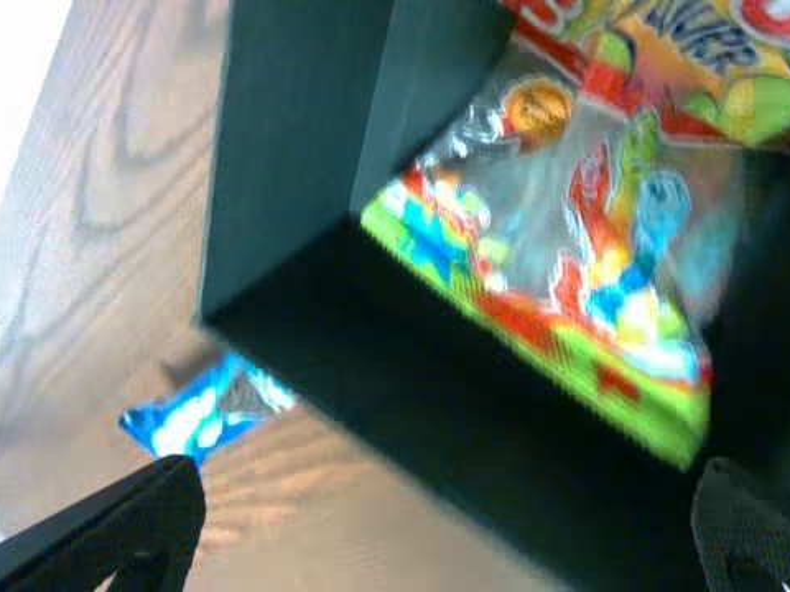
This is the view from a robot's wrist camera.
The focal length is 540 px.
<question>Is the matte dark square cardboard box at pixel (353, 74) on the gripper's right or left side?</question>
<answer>Left.</answer>
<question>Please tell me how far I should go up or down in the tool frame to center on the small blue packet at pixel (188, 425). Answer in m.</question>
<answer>Down: 0.124 metres.</answer>
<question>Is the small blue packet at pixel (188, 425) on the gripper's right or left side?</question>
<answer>Left.</answer>
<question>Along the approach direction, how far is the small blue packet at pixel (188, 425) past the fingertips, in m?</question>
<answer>0.166 metres.</answer>
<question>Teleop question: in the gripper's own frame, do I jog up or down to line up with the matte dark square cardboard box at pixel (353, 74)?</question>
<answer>Up.</answer>
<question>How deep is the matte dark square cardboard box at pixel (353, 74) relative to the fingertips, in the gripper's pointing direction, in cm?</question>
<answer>16.7 centimetres.</answer>
